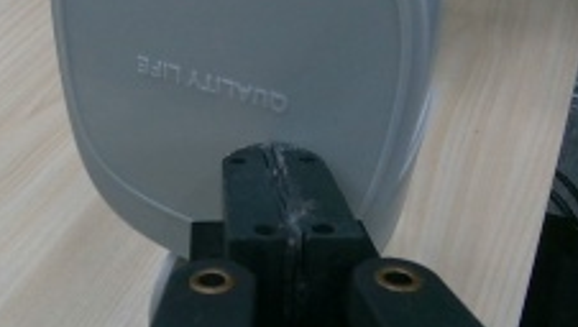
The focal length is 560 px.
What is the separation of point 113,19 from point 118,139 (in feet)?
0.114

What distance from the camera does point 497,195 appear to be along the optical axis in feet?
0.886

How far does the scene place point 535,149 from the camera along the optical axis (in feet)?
0.945

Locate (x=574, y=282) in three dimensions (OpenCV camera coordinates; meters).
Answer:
(0.170, 0.071, 0.356)

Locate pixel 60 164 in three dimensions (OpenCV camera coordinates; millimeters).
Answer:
(-118, 1, 275)

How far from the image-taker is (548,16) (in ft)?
1.173

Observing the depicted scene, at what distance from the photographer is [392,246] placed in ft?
0.819

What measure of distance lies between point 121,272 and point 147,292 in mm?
16

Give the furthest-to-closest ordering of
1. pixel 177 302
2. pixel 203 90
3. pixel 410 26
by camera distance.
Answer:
pixel 203 90 → pixel 410 26 → pixel 177 302

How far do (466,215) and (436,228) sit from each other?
0.016 metres

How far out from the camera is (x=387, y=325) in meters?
0.066

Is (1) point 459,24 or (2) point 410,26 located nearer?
(2) point 410,26

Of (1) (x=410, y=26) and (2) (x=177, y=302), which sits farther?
(1) (x=410, y=26)

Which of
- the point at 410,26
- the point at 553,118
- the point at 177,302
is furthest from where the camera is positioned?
the point at 553,118

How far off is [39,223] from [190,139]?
0.540 feet

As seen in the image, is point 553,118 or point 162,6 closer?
point 162,6

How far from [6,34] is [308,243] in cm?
33.8

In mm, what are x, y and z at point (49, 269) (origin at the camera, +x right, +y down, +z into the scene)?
(-107, 47, 238)

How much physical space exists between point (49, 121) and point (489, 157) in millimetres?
231

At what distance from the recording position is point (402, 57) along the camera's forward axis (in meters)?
0.090

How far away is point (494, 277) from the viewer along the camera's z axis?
243 millimetres

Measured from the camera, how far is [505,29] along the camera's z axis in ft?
1.148

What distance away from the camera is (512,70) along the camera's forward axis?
1.067ft
